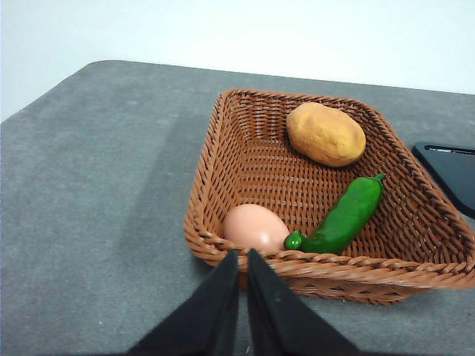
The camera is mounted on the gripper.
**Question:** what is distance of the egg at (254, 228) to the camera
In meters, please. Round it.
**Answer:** In this image, the depth of the egg at (254, 228) is roughly 0.24 m.

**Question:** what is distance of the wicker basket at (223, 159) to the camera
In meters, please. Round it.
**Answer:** In this image, the depth of the wicker basket at (223, 159) is roughly 0.32 m.

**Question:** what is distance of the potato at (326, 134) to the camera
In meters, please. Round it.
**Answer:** In this image, the depth of the potato at (326, 134) is roughly 0.36 m.

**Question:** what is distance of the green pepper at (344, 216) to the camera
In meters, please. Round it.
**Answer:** In this image, the depth of the green pepper at (344, 216) is roughly 0.28 m.

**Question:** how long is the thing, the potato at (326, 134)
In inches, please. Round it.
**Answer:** The physical length of the potato at (326, 134) comes to roughly 4 in.

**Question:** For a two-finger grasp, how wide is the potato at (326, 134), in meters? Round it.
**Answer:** In reality, the potato at (326, 134) is 0.06 m wide.

